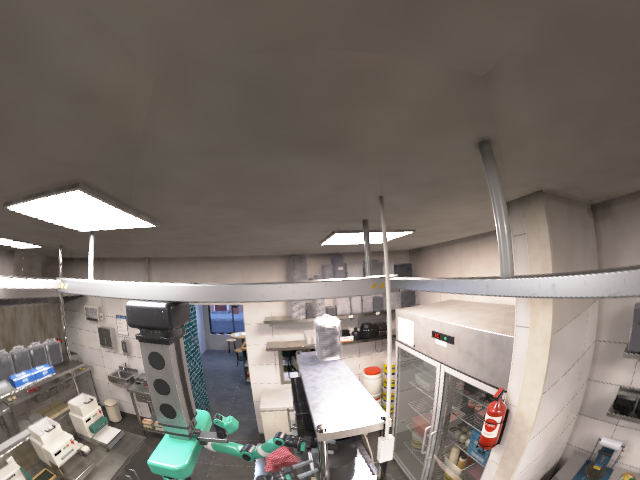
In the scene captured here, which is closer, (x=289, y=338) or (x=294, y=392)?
(x=294, y=392)

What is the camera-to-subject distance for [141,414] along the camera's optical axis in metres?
2.438

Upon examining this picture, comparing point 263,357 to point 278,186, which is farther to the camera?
point 263,357

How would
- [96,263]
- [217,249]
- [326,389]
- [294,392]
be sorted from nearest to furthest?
[326,389], [294,392], [217,249], [96,263]

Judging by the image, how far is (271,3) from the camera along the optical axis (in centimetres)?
15.5

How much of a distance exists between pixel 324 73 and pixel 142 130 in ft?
1.100

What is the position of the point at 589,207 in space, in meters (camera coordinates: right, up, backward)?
(1.773, 0.214, -0.855)

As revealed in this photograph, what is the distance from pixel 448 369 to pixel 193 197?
6.150 feet

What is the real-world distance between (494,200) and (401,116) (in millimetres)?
263

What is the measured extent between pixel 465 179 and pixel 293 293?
28.23 inches

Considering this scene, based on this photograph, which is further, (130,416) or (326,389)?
(130,416)

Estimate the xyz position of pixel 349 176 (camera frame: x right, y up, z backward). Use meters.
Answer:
(0.082, 0.177, -0.652)

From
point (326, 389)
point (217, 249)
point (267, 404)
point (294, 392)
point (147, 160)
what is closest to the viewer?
point (147, 160)

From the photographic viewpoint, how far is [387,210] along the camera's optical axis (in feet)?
3.470

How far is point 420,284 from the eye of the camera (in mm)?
704

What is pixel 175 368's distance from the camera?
0.746m

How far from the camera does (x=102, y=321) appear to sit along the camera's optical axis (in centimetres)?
257.3

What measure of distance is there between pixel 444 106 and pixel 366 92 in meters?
0.142

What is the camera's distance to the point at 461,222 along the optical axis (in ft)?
4.663

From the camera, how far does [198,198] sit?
73.7 centimetres

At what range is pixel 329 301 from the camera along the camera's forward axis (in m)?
3.242

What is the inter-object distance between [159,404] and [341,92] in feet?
3.961

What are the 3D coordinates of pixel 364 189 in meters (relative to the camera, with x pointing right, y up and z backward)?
(0.145, 0.164, -0.766)
